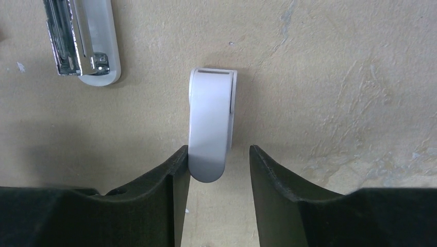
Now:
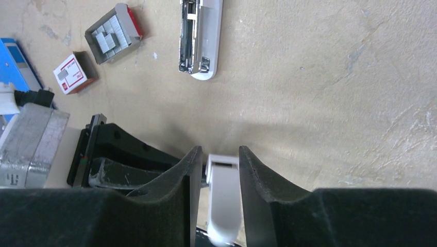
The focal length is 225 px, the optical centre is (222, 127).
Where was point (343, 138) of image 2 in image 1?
[297, 117]
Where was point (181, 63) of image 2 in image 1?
[60, 63]
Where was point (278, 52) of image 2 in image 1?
[197, 29]
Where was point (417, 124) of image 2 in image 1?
[365, 80]
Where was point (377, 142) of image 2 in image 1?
[332, 112]
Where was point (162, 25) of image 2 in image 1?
[19, 19]
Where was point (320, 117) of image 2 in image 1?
[266, 99]
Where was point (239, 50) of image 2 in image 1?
[145, 35]
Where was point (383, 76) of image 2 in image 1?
[321, 34]
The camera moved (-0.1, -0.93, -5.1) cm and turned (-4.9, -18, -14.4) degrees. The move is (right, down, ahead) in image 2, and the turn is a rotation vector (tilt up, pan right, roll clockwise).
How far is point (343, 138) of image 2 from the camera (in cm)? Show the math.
Same point in image 1: (297, 117)
Lens distortion: small
Corrected for the turn = (297, 117) rotated by (4.9, 18, 14.4) degrees = (391, 127)
Shift in x = 391 − 343 = 48 px
Pixels from centre = 391 − 222 = 169 px
Depth = (focal length × move right − pixels from centre × move ahead) ÷ shift = (225 × (-0.1) − 169 × (-5.1)) ÷ 48 = (-22.5 − (-861.9)) ÷ 48 = 839.4 ÷ 48 = 17.5 cm
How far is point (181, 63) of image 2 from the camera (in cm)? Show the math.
Same point in image 1: (60, 63)
Lens distortion: small
Corrected for the turn = (60, 63) rotated by (4.9, 18, 14.4) degrees = (166, 26)
Shift in y = 26 − 63 = -37 px
Pixels from centre = 26 − 127 = -101 px
Depth = (focal length × move down − pixels from centre × move ahead) ÷ shift = (225 × (-0.93) − (-101) × (-5.1)) ÷ (-37) = (-209.25 − 515.1) ÷ (-37) = -724.35 ÷ (-37) = 19.6 cm
